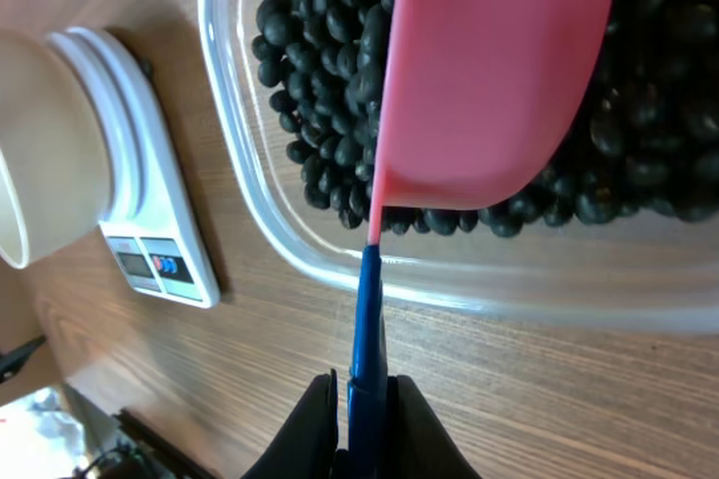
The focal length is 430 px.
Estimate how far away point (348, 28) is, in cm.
11.8
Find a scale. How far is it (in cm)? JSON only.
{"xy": [147, 225], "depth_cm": 33.8}
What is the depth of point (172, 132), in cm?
31.2
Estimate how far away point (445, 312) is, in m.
0.208
